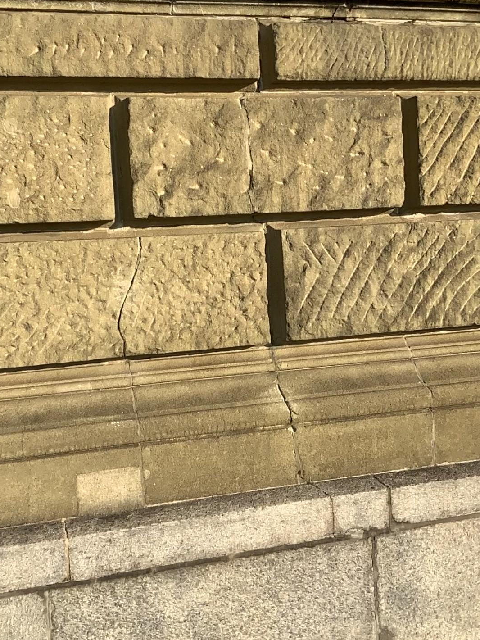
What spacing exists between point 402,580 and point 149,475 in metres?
1.03

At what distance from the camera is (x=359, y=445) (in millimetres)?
2806

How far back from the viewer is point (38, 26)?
2.43 metres

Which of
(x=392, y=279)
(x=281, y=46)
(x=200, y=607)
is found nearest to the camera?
(x=200, y=607)

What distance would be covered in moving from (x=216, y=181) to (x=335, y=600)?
159 cm

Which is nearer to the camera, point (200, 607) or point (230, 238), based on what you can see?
point (200, 607)

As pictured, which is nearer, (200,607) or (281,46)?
(200,607)

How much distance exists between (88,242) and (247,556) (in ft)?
4.08

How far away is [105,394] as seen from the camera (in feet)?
8.58

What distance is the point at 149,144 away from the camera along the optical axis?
258cm

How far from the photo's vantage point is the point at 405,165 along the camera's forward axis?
2870mm

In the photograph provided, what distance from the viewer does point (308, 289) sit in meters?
2.85

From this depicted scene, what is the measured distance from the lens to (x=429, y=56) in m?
2.88

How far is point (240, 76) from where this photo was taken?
2659mm

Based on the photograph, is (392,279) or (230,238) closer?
(230,238)

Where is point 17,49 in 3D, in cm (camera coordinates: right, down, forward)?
(-77, -93, 242)

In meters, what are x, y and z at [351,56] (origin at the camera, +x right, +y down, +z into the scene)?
(0.44, -1.04, 2.79)

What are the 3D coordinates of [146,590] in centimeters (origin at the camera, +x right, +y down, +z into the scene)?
(-32, 91, 247)

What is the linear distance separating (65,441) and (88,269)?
0.61 m

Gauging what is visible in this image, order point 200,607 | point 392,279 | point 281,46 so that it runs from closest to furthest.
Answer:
1. point 200,607
2. point 281,46
3. point 392,279

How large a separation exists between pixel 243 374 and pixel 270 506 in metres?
0.50

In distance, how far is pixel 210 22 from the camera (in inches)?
102

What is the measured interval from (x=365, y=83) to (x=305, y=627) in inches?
81.3
